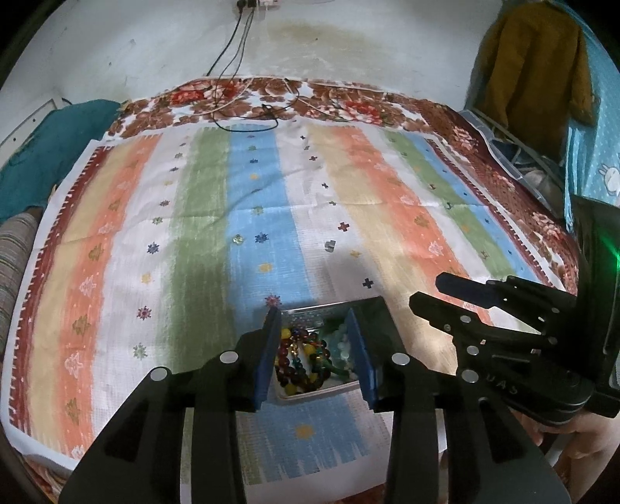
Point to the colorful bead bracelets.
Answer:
(298, 365)

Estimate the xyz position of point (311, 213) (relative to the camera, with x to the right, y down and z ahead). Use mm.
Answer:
(-4, -76, 429)

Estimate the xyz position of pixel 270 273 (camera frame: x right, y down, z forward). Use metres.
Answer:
(-0.063, 0.026, 0.343)

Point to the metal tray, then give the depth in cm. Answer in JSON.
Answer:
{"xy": [310, 310], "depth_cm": 26.1}

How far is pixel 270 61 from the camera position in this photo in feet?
2.340

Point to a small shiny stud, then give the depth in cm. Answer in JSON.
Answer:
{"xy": [237, 240], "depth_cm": 36.9}

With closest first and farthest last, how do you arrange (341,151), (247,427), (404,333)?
(247,427) → (404,333) → (341,151)

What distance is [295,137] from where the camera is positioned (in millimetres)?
602

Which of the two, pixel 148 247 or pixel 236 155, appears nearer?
pixel 148 247

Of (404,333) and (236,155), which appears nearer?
(404,333)

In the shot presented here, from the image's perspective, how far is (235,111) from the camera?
2.204ft

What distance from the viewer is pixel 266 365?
8.3cm

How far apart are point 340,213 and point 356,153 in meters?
0.271

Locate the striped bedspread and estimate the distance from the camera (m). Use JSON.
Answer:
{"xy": [194, 217], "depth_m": 0.382}

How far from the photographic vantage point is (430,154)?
2.397 ft

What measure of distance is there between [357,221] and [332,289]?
156mm

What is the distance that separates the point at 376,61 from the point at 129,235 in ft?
3.693

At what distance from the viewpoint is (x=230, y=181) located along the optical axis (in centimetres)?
45.6

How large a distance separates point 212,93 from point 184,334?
88.5 centimetres

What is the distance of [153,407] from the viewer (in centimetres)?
5.0

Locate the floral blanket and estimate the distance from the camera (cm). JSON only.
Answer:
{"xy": [349, 109], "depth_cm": 78.2}

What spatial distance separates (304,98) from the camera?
0.759 meters
